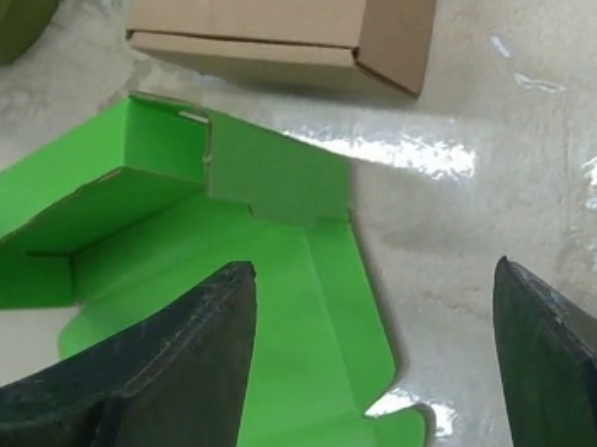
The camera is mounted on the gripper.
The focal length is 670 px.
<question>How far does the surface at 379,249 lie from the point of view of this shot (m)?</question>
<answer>0.240 m</answer>
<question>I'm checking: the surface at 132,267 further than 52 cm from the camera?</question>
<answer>No</answer>
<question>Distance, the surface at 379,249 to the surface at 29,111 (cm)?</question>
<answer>19.7 cm</answer>
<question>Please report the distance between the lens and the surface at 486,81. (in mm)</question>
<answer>222 mm</answer>
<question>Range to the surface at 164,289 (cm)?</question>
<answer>29.0 cm</answer>
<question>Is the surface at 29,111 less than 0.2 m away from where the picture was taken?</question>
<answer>No</answer>
